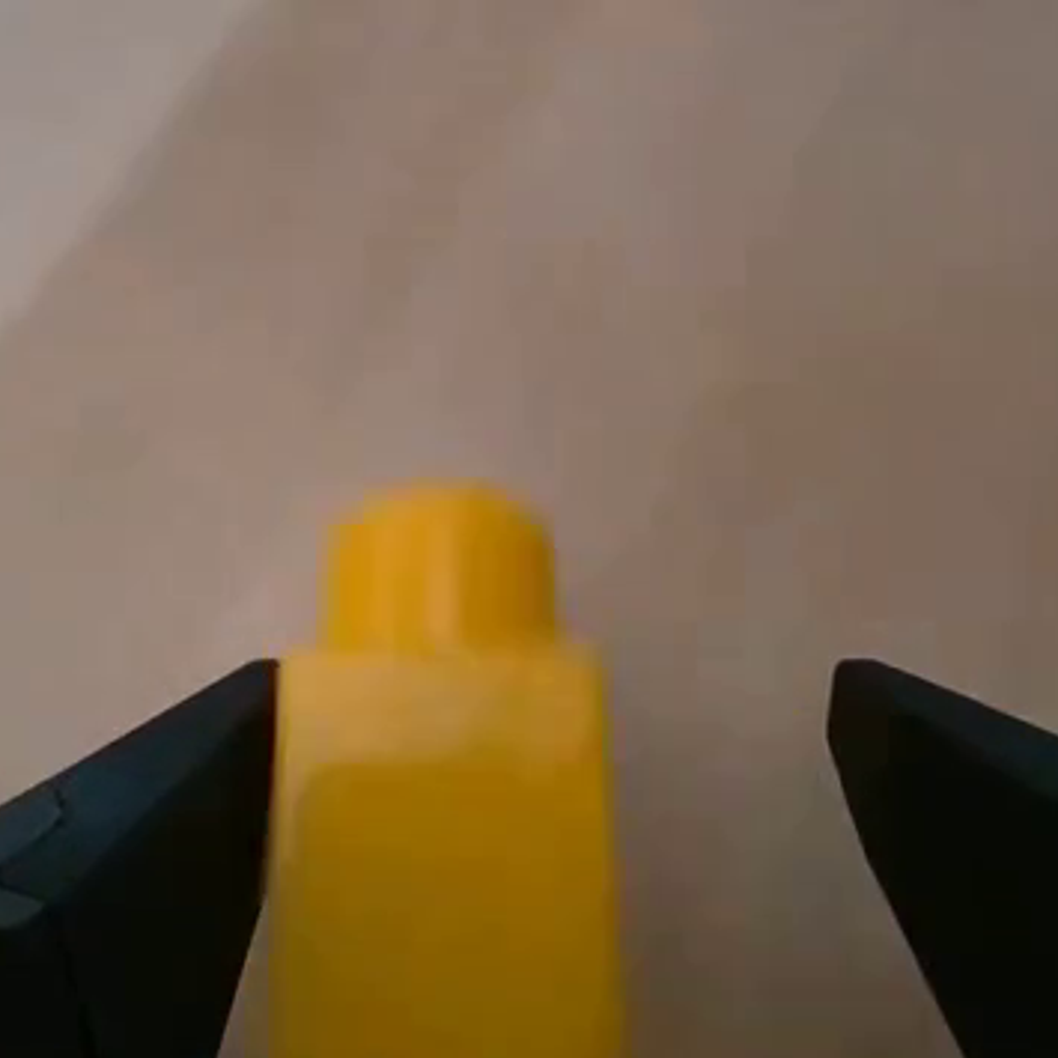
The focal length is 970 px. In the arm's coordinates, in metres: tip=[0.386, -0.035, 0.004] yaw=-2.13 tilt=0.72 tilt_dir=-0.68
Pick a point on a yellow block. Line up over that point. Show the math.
Yellow block: at (436, 788)
Spot straight below the gripper: (556, 715)
Offset right in the picture ~ -0.015 m
Offset up in the picture ~ -0.010 m
Picture right, in the arm's axes = (cos(yaw), sin(yaw)) = (cos(-2.13), sin(-2.13)) = (-0.531, -0.848)
Picture up, in the arm's axes = (-sin(yaw), cos(yaw)) = (0.848, -0.531)
Move = offset right * picture right + offset up * picture up = -0.015 * (-0.531, -0.848) + (-0.010) * (0.848, -0.531) = (-0.001, 0.018) m
Target = tip + move = (0.386, -0.035) + (-0.001, 0.018) = (0.385, -0.017) m
Distance to move = sqrt((-0.001)**2 + 0.018**2) = 0.018 m
Already lined up (within 0.02 m)? 0.018 < 0.02, so yes
